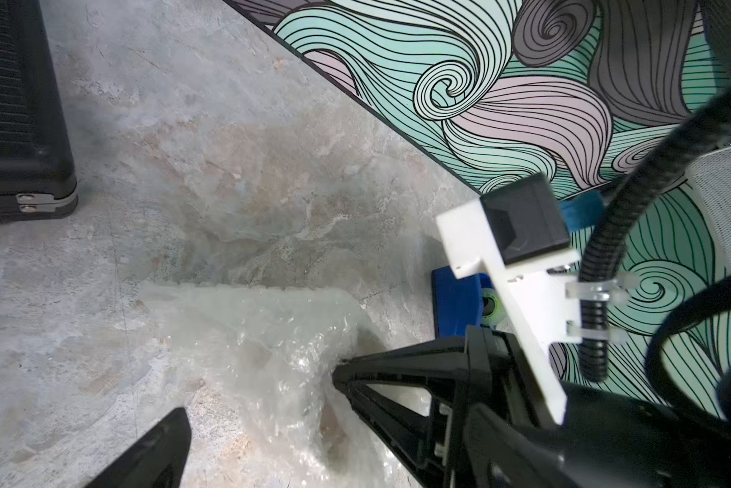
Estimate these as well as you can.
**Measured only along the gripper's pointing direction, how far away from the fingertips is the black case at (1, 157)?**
8.3cm.

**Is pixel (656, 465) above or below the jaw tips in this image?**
Below.

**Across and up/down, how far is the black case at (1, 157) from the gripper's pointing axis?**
Left by 16.2cm, then up by 6.5cm.

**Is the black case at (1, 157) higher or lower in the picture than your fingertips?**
Higher.

